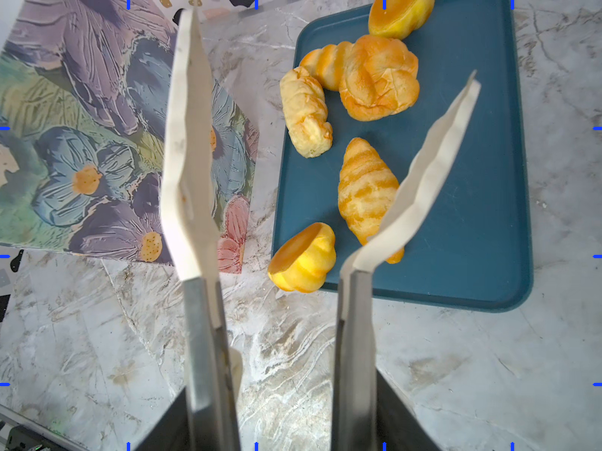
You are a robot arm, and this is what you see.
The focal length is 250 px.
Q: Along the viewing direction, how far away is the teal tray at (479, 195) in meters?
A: 0.283 meters
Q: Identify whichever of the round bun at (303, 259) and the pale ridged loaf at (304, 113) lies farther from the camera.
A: the pale ridged loaf
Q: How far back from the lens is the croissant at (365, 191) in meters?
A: 0.271 meters
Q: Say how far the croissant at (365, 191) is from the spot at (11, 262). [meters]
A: 0.803 meters
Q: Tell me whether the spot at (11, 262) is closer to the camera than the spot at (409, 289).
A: no
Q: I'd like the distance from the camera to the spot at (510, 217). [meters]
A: 0.271 meters
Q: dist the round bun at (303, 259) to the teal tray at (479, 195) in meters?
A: 0.200 meters
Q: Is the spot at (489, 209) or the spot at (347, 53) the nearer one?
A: the spot at (489, 209)
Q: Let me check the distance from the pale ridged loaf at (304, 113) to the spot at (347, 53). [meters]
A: 0.096 meters
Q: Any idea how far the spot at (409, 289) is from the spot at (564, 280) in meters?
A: 0.133 meters
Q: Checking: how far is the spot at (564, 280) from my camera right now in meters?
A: 0.252 meters
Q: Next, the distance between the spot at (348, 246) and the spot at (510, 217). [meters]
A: 0.164 meters
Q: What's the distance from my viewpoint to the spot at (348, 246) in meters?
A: 0.312 meters
